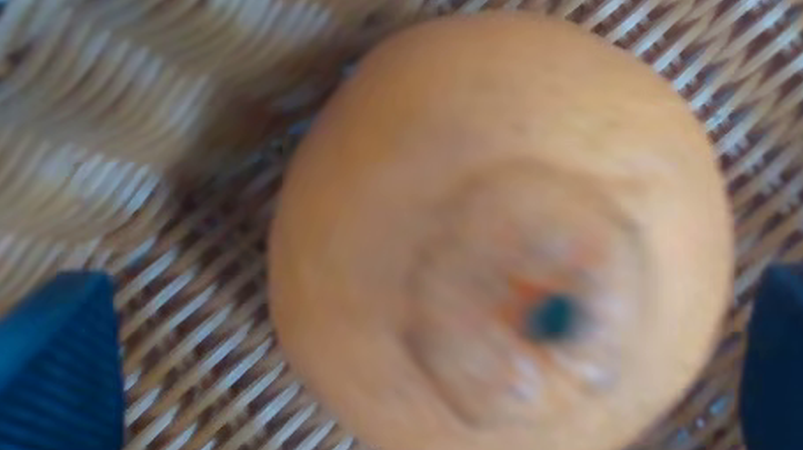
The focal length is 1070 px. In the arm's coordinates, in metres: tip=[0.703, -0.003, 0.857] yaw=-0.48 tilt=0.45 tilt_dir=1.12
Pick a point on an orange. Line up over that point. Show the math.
Orange: pixel (503, 246)
Going straight down, the gripper lands at: (430, 305)
Gap right in the image ~ 0.011 m
Gap up in the image ~ 0.008 m
Image right, in the arm's axes = (cos(yaw), sin(yaw)) = (cos(-0.48), sin(-0.48)) = (0.887, -0.462)
Image up, in the arm's axes = (-sin(yaw), cos(yaw)) = (0.462, 0.887)
Move = gap right * image right + gap up * image up = 0.011 * (0.887, -0.462) + 0.008 * (0.462, 0.887) = (0.013, 0.002) m
New position = tip + move = (0.703, -0.003) + (0.013, 0.002) = (0.716, -0.001) m
Length of the move = sqrt(0.013**2 + 0.002**2) = 0.013 m
Lined up to begin with (within 0.02 m)? 0.013 < 0.02, so yes
